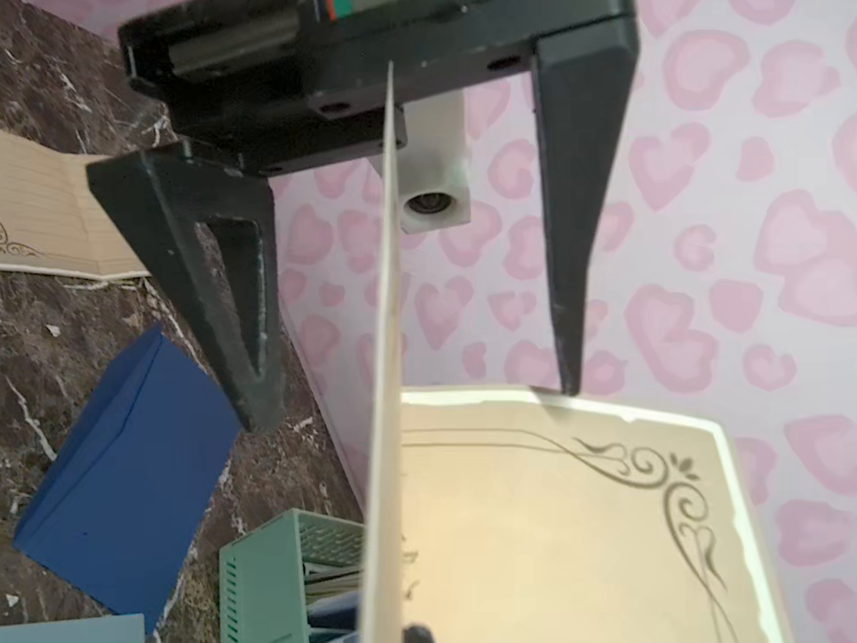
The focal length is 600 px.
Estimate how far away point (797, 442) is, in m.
0.522
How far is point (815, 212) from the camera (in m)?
0.519
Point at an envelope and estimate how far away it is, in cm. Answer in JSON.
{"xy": [107, 526], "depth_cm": 43.2}
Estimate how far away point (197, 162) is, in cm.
15.6
